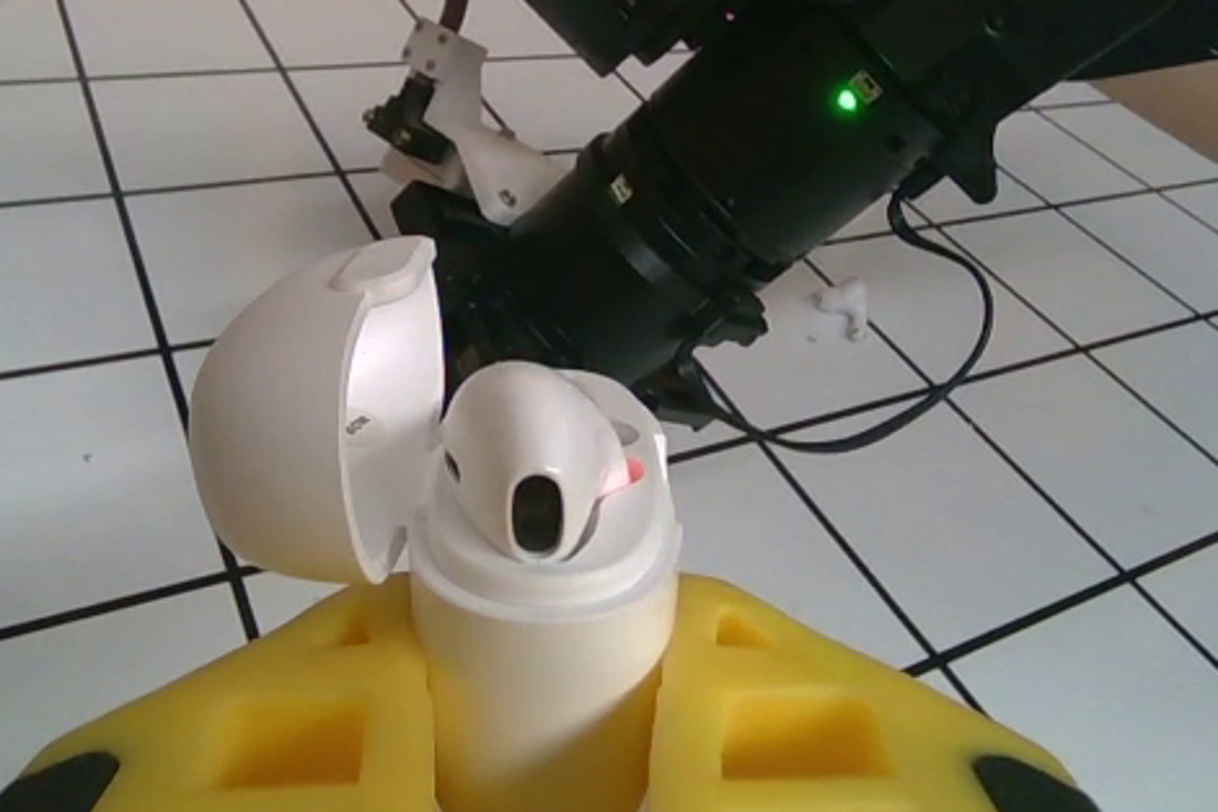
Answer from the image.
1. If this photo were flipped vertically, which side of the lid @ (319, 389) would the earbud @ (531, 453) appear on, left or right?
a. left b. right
b. right
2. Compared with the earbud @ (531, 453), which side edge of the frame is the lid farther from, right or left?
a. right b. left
a. right
